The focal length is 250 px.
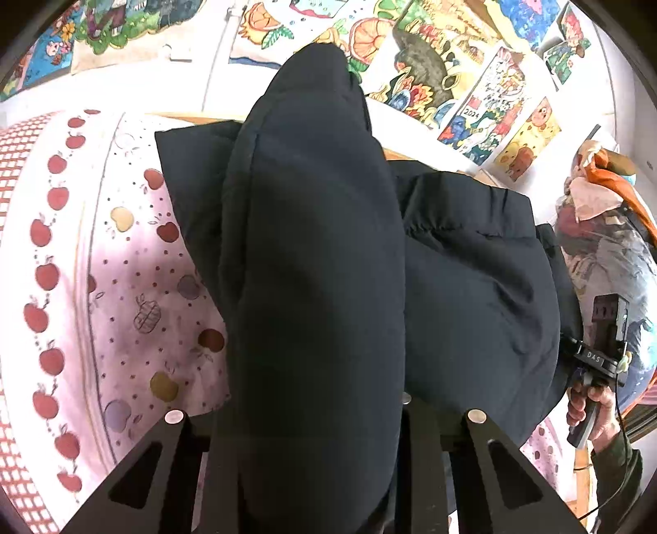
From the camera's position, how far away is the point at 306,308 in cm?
6.7

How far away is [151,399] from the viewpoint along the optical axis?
0.376ft

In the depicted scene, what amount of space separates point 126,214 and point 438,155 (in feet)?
2.399

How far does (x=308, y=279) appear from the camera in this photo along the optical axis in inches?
2.70

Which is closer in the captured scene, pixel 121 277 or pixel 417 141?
pixel 121 277

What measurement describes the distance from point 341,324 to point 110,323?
5.38 inches

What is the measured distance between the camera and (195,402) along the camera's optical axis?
0.434ft

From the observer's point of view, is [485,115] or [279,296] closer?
[279,296]

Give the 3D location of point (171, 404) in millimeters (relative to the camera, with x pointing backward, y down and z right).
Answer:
(-122, 72, -94)

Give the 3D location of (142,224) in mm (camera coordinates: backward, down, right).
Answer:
(-137, -42, -125)

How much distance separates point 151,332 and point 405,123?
0.626 meters

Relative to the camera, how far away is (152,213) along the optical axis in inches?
5.72

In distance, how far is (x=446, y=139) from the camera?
21.61 inches

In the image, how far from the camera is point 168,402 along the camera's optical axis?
0.122 metres

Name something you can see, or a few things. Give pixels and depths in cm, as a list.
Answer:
- pink apple-print sheet [136, 288]: 12.7 cm

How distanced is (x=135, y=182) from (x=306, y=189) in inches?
5.97

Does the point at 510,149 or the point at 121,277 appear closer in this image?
the point at 121,277

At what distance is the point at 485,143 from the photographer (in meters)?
0.578
